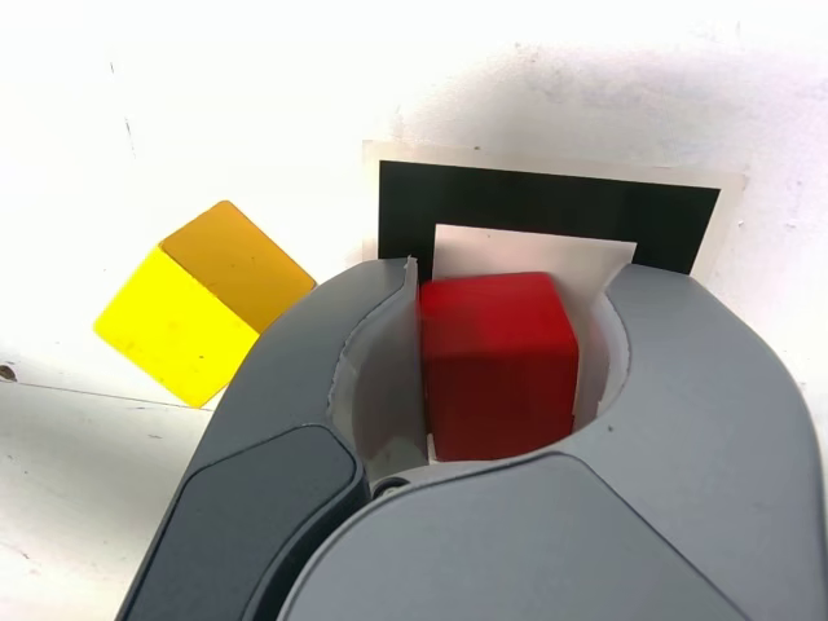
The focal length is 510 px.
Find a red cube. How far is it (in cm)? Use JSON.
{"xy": [498, 337], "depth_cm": 12.8}
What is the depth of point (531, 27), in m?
0.13
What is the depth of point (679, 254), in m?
0.15
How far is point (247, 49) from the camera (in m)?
0.14
